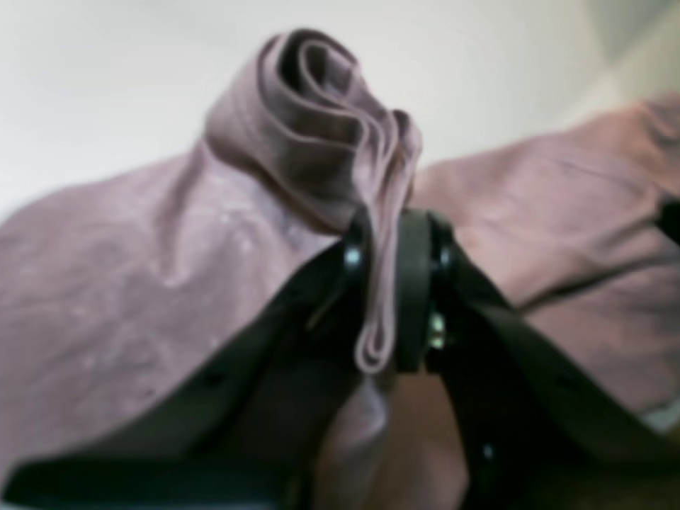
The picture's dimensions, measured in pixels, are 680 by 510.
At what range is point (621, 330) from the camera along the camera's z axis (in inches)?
8.59

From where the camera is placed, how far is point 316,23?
248mm

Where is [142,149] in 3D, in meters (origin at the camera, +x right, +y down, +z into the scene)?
(-0.092, -0.050, 0.195)

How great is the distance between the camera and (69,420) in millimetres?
151

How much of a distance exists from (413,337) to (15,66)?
21.9 cm

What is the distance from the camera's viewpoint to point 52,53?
199 mm

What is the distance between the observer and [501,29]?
0.285 metres

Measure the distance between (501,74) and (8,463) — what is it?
336mm

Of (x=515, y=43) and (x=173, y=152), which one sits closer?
(x=173, y=152)

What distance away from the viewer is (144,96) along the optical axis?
20.3cm

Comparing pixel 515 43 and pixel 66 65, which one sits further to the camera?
pixel 515 43

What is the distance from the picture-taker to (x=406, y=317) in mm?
94

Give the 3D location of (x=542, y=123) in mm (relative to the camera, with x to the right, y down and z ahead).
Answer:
(149, -97, 267)

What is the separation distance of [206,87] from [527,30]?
0.821ft

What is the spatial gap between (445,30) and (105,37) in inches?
8.27

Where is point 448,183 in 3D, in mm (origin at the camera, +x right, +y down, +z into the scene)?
(68, -44, 233)

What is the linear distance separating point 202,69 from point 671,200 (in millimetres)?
306

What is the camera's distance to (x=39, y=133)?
0.614ft

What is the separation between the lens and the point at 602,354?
21.4 cm

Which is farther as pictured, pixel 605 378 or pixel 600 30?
pixel 600 30

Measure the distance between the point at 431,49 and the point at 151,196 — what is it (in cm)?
20.5
